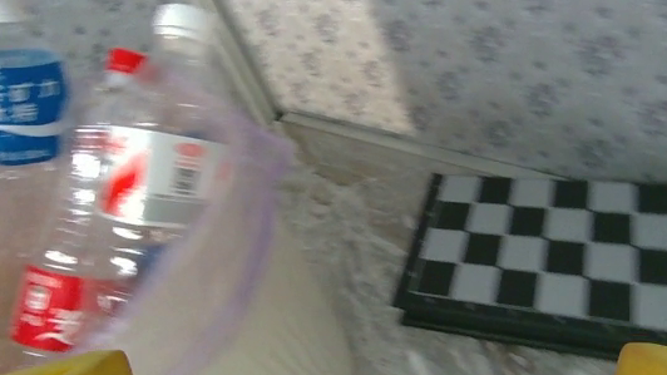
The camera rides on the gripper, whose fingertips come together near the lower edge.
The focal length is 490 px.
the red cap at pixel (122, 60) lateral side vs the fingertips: left
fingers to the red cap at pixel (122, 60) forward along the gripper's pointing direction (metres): 0.263
